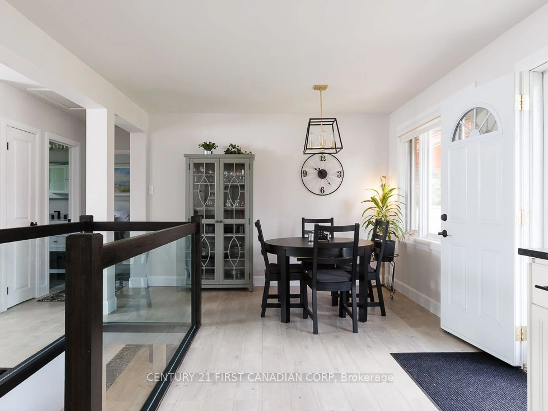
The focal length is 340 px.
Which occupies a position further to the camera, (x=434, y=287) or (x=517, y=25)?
(x=434, y=287)

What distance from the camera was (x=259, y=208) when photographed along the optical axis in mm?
4947

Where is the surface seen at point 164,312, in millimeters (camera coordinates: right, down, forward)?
(-751, 737, 2335)

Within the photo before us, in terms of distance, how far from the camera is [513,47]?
99.2 inches

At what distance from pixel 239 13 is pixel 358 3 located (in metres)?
0.78

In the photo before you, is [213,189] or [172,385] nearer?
[172,385]

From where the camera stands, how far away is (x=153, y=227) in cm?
305

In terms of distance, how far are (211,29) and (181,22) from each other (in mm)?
220

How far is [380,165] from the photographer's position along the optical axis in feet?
16.3

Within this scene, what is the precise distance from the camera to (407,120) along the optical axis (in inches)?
172

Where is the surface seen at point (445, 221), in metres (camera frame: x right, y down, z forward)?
(1.51, 0.14, 3.04)

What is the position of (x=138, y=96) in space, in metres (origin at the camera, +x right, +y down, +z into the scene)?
(-1.64, -1.31, 4.12)

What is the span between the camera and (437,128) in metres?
3.77

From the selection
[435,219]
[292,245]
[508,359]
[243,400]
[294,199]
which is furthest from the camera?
[294,199]

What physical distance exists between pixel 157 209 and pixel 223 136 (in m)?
1.41

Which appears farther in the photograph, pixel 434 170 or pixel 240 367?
pixel 434 170

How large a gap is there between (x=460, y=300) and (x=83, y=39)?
368cm

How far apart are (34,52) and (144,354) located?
2.24m

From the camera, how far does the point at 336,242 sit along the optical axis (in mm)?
3453

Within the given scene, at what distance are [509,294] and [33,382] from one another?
9.99 ft

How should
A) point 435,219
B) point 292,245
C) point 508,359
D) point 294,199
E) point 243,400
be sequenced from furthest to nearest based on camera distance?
point 294,199 > point 435,219 > point 292,245 > point 508,359 > point 243,400

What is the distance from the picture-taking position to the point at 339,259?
10.0ft

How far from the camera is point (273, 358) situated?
252 cm
